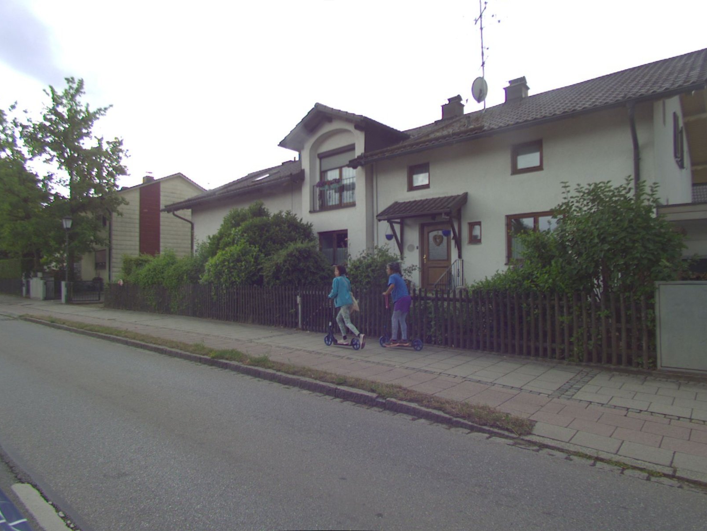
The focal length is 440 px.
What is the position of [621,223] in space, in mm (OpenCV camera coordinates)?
(3750, -575, 6394)

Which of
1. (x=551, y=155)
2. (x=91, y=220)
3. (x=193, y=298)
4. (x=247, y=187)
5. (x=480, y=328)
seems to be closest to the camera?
(x=480, y=328)

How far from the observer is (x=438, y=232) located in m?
13.1

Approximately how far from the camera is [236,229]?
14.9 metres

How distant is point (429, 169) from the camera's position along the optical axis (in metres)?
13.2

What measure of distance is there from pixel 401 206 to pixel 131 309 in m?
10.6

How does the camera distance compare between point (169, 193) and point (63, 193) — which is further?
point (169, 193)

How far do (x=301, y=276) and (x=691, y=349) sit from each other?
301 inches

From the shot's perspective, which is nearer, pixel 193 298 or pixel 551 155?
pixel 551 155

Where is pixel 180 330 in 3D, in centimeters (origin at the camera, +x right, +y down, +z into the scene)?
(-429, 155, 1070)

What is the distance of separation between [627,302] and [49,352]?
9749mm

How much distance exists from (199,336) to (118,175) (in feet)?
75.5

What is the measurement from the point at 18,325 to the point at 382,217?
11294 millimetres

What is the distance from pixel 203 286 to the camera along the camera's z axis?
1301cm

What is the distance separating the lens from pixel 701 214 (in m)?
9.27

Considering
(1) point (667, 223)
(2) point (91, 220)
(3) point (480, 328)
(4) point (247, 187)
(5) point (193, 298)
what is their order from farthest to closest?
(2) point (91, 220)
(4) point (247, 187)
(5) point (193, 298)
(3) point (480, 328)
(1) point (667, 223)

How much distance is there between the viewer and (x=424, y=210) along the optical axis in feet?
40.0

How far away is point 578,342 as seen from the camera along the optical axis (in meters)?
6.94

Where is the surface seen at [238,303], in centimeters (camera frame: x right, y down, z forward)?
(-327, 106, 1240)

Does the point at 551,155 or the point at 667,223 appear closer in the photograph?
the point at 667,223

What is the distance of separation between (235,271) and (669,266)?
9.57 meters

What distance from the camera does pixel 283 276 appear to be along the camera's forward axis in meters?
11.0

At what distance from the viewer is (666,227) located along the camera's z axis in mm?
6488
